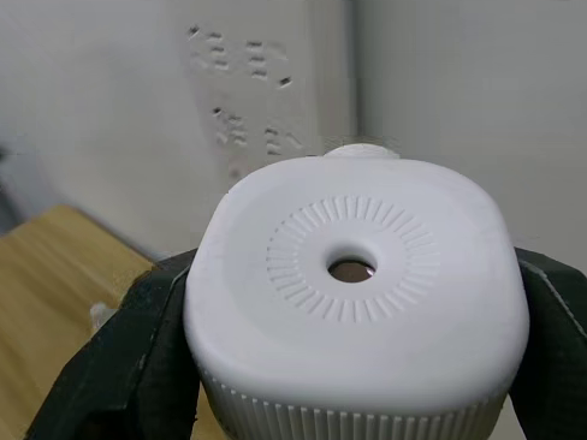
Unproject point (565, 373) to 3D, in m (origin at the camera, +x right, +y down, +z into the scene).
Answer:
(0.039, 0.022, 0.067)

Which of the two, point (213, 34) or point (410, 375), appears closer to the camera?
point (410, 375)

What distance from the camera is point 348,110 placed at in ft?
0.72

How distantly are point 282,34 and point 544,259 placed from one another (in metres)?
0.14

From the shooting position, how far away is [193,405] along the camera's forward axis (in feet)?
0.26

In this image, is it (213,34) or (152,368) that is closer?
(152,368)

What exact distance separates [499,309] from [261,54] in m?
0.16

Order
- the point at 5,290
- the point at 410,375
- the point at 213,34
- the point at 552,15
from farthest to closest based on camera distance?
the point at 5,290, the point at 213,34, the point at 552,15, the point at 410,375

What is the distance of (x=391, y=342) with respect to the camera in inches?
2.68

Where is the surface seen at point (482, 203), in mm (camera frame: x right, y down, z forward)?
(36, -3, 88)

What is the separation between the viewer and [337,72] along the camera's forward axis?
204 mm

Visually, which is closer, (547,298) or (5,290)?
(547,298)

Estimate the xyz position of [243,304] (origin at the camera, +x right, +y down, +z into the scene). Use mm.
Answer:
(-8, 13, 74)

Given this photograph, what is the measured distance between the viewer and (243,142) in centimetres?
25.4

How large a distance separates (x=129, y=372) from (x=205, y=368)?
0.01 m

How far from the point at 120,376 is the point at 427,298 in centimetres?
4.5

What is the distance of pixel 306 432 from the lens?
0.07 m

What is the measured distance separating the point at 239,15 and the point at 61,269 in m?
0.48

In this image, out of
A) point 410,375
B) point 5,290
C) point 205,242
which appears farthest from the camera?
point 5,290

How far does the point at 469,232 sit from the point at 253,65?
0.15 metres

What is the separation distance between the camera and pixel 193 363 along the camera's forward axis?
8.0cm

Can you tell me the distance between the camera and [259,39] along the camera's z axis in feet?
0.65

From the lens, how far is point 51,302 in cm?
53.6
